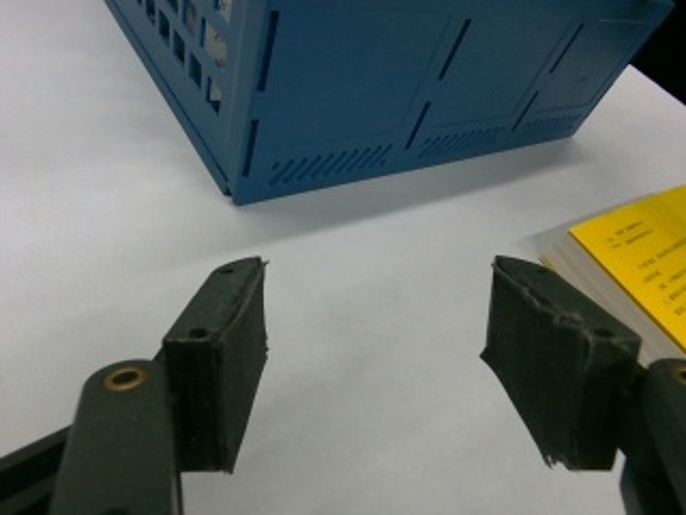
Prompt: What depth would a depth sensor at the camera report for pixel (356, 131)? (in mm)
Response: The range from the camera to pixel (356, 131) is 191mm.

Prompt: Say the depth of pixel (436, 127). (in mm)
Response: In camera coordinates, pixel (436, 127) has a depth of 219mm.

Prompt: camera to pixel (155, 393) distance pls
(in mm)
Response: Along the camera's viewing axis, pixel (155, 393) is 63mm out.

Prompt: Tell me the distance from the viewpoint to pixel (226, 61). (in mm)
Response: The range from the camera to pixel (226, 61) is 162mm.

